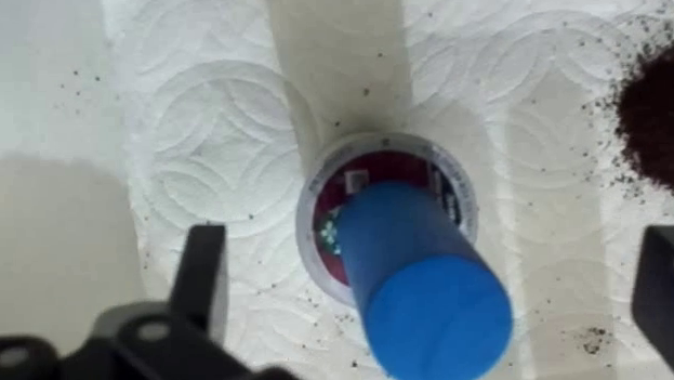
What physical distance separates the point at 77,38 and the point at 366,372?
0.477 ft

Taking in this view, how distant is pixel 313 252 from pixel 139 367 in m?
0.112

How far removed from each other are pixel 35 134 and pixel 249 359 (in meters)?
0.102

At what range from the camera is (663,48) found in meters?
0.258

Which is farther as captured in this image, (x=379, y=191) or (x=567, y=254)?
(x=567, y=254)

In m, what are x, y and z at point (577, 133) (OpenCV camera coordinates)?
(0.077, -0.018, 0.261)

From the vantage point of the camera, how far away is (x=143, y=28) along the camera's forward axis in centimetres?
23.7

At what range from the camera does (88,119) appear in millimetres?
245

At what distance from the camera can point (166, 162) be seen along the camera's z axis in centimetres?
24.7

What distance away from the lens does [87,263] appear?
0.837ft

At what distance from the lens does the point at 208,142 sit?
9.76 inches

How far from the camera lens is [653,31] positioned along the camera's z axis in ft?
0.844

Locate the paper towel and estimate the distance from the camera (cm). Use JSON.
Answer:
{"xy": [188, 3], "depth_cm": 23.7}

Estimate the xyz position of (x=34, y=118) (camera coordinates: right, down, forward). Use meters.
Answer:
(-0.095, -0.022, 0.243)

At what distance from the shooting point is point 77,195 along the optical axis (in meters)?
0.250

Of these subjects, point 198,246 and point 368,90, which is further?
point 368,90

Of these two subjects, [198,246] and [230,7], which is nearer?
[198,246]

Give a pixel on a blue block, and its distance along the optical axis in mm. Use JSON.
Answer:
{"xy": [437, 319], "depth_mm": 158}

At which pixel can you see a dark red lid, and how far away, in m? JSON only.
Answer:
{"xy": [375, 169], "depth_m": 0.211}
